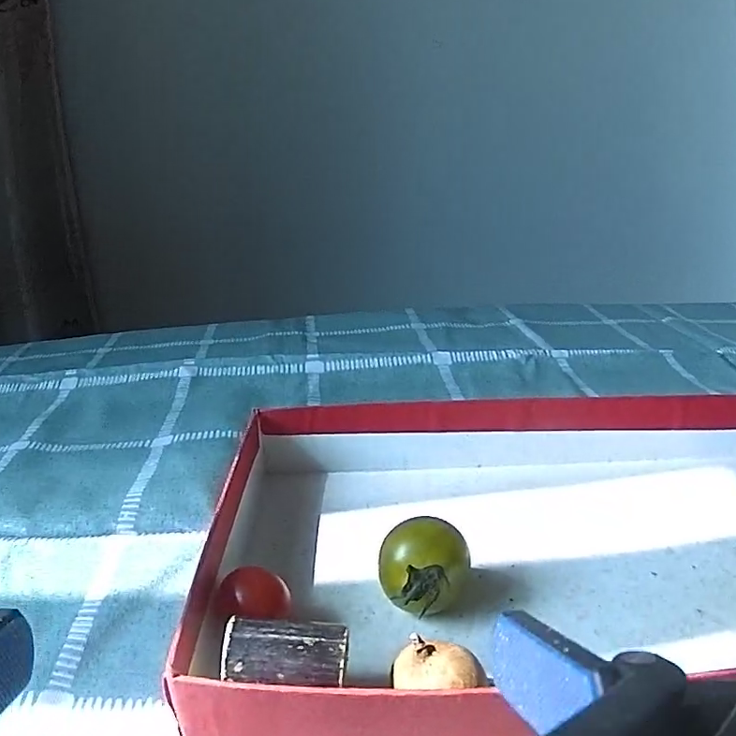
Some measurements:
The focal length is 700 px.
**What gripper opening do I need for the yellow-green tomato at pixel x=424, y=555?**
3.2 cm.

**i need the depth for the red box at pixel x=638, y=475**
30.7 cm.

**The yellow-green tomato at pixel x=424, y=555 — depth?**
22.5 cm.

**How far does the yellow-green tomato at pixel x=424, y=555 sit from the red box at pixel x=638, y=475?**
15.5 cm.

